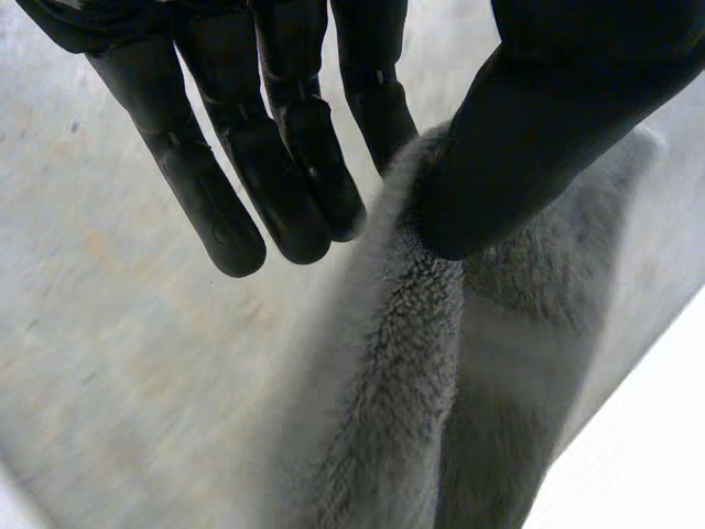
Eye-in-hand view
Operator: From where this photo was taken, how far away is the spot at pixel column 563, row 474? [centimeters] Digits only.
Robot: 52.4
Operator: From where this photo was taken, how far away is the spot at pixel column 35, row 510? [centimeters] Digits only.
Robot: 47.0
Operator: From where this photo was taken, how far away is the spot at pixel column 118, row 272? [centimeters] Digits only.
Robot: 53.3
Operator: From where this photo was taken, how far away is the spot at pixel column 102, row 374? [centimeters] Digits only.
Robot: 50.8
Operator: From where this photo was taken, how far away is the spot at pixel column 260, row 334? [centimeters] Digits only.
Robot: 54.4
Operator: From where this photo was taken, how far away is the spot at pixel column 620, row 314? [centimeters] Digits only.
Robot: 62.5
